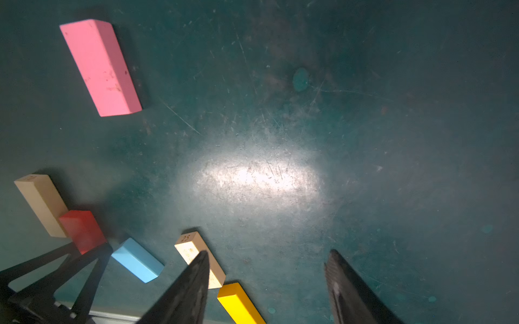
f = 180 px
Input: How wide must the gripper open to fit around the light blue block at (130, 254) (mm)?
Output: Roughly 32 mm
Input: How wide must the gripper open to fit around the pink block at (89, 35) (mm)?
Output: Roughly 33 mm
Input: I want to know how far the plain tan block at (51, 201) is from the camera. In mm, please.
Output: Roughly 208 mm
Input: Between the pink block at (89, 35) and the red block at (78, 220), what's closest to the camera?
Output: The pink block
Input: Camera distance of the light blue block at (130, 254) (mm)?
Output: Roughly 226 mm
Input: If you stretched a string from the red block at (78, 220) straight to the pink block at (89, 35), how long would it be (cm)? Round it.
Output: Roughly 19 cm
